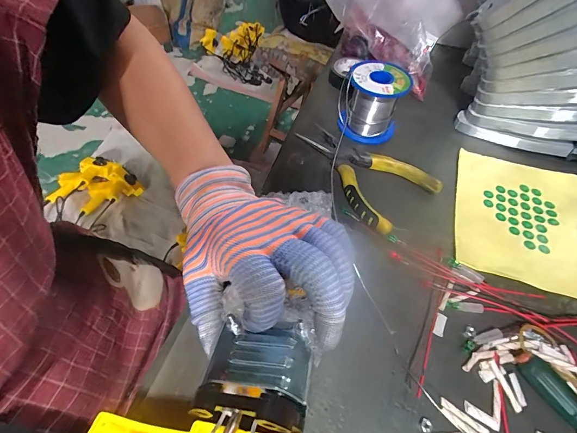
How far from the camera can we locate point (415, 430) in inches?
7.76

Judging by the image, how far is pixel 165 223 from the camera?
3.888 ft

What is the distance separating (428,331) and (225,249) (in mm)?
162

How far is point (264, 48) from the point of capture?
1044 millimetres

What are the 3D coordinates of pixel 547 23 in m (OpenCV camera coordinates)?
(0.224, -0.167, 0.272)

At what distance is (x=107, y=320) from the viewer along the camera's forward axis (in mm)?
294

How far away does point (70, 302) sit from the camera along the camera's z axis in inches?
10.20

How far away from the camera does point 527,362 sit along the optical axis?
0.214 m

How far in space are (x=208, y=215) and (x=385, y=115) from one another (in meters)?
0.234

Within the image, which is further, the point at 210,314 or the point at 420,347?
the point at 420,347

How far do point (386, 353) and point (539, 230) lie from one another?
0.668 ft

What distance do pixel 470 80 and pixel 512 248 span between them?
10.17 inches

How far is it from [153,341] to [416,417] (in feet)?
0.862

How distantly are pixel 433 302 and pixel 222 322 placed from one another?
0.527 ft

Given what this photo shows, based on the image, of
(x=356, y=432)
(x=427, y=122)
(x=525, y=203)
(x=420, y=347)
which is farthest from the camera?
(x=427, y=122)

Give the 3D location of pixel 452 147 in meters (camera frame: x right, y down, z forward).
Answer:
(0.189, -0.080, 0.364)

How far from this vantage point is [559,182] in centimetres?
33.6

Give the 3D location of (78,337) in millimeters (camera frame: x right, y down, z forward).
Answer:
(-174, 100, 261)

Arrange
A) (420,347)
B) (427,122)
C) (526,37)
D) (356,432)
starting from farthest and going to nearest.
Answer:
(427,122) > (526,37) > (420,347) > (356,432)

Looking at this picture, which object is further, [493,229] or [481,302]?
[493,229]

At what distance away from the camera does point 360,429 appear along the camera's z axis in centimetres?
19.7

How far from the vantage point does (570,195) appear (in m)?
0.329

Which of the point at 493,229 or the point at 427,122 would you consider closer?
the point at 493,229
